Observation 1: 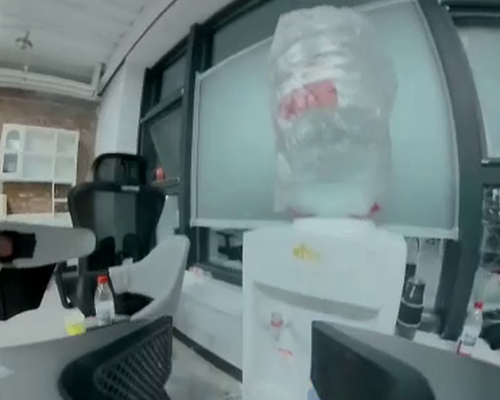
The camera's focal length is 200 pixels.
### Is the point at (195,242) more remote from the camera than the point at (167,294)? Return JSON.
{"estimate": true}

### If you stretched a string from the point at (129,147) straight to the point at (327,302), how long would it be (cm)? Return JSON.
{"estimate_cm": 237}

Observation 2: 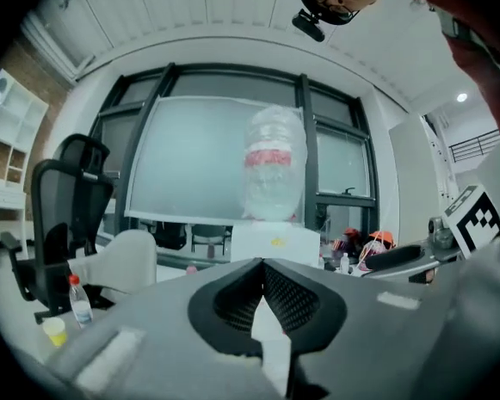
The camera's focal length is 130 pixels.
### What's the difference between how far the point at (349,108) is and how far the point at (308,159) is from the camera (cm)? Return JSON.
{"estimate_cm": 29}

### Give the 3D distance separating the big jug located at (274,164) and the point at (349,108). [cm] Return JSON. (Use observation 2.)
{"estimate_cm": 205}

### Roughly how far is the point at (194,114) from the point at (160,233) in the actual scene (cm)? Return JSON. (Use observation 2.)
{"estimate_cm": 118}

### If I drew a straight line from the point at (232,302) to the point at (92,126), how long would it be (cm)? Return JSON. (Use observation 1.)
{"estimate_cm": 317}

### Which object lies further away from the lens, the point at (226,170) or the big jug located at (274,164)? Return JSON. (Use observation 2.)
{"estimate": "point at (226,170)"}

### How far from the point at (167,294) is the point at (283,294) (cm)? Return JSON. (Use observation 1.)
{"estimate_cm": 33}

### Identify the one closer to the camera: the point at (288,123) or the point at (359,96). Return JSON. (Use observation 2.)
{"estimate": "point at (288,123)"}

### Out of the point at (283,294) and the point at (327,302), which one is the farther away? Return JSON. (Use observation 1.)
{"estimate": "point at (283,294)"}

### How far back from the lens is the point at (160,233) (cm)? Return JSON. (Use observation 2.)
{"estimate_cm": 111}

